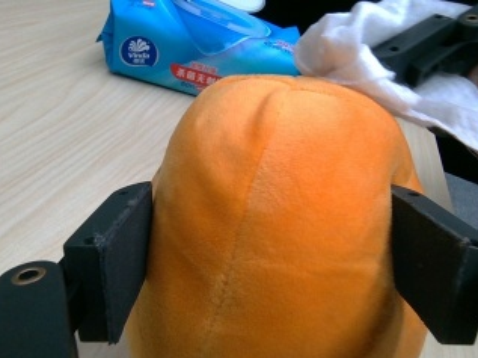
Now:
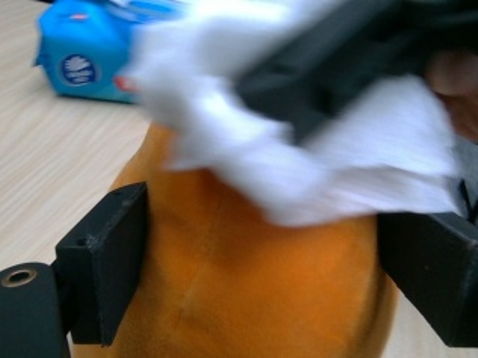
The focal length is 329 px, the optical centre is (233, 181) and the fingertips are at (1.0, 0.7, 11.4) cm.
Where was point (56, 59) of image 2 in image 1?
[120, 38]
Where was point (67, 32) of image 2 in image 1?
[135, 15]
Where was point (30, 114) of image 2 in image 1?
[86, 85]
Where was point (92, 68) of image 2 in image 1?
[150, 52]
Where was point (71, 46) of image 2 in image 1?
[137, 28]
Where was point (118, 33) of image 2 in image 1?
[183, 24]
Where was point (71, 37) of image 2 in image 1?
[139, 20]
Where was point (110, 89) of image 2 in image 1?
[165, 75]
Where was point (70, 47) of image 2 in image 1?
[136, 29]
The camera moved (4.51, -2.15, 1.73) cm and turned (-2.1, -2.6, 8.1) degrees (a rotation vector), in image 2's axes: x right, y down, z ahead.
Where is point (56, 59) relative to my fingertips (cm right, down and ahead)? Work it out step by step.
Match in image 1: (120, 38)
Lens distortion: small
Corrected for the turn = (120, 38) rotated by (2.1, 2.6, -8.1) degrees = (115, 42)
Disparity in x = 115 − 56 = 59 px
Pixels from centre = 115 − 233 = -118 px
Depth = (focal length × move right − pixels from centre × move ahead) / disparity = (329 × 4.51 − (-118) × 1.73) / 59 = (1483.79 − (-204.14)) / 59 = 1687.93 / 59 = 28.6 cm
Right of the camera ≈ -15.6 cm
Down from the camera ≈ -10.7 cm
From the fingertips = (right, down, depth) − fingertips = (-15.6, -10.7, 28.6) − (1.0, 0.7, 11.4) = (-16.6, -11.4, 17.2) cm
Between the fingers? no
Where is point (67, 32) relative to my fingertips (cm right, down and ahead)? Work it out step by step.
Match in image 1: (135, 15)
Lens distortion: small
Corrected for the turn = (135, 15) rotated by (2.1, 2.6, -8.1) degrees = (126, 17)
Disparity in x = 126 − 67 = 59 px
Pixels from centre = 126 − 233 = -107 px
Depth = (focal length × move right − pixels from centre × move ahead) / disparity = (329 × 4.51 − (-107) × 1.73) / 59 = (1483.79 − (-185.11)) / 59 = 1668.9 / 59 = 28.3 cm
Right of the camera ≈ -14.5 cm
Down from the camera ≈ -13.0 cm
From the fingertips = (right, down, depth) − fingertips = (-14.5, -13.0, 28.3) − (1.0, 0.7, 11.4) = (-15.5, -13.7, 16.9) cm
Between the fingers? no
